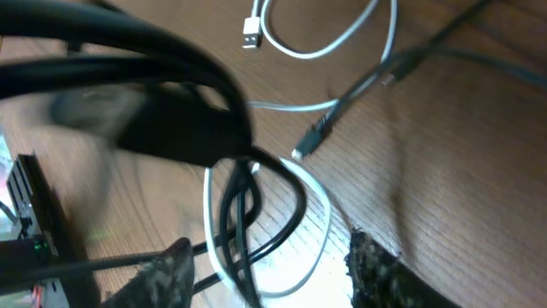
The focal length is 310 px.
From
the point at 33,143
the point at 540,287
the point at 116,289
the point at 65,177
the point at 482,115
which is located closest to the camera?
the point at 540,287

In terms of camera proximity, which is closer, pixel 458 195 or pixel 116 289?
pixel 458 195

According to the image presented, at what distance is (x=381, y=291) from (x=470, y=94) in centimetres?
14.8

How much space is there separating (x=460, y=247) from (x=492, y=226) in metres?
0.019

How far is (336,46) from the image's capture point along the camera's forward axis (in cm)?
22.1

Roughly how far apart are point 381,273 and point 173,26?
0.331 meters

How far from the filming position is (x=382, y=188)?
0.190 meters

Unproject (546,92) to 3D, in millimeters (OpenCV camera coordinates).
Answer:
(134, -30, 156)

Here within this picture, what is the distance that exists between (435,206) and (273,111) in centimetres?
12.8

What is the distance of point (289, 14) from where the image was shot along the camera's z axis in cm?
24.7

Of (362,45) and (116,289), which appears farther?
(116,289)

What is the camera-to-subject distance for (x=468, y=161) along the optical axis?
169 millimetres

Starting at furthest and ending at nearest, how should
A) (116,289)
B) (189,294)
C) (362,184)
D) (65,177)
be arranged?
1. (65,177)
2. (116,289)
3. (362,184)
4. (189,294)

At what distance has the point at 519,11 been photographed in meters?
0.167

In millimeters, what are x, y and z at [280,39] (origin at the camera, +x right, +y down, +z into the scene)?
(6, -91, 249)

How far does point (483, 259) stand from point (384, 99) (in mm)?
102

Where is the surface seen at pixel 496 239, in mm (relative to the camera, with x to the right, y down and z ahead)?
(112, 43, 158)

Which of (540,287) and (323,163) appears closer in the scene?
(540,287)

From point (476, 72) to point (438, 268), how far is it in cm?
10.9

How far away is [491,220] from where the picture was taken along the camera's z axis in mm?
160

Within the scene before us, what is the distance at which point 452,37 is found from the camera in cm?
18.2

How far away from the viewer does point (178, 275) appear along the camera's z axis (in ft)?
0.252

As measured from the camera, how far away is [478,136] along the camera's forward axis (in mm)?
168
